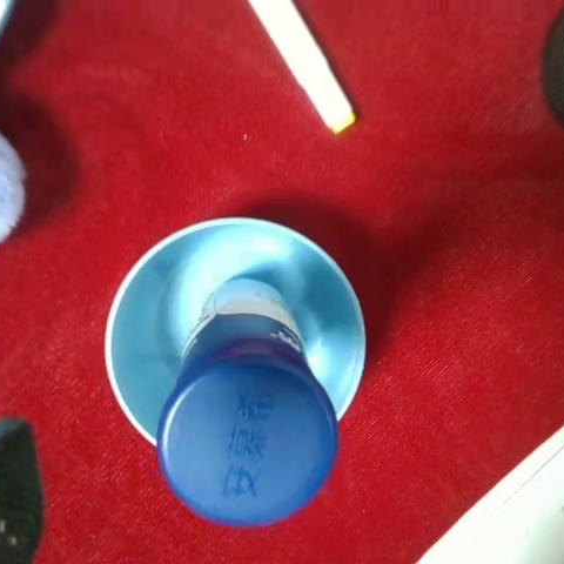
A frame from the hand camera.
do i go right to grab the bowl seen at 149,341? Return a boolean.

false

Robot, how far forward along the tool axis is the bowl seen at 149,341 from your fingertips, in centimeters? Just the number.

21.4

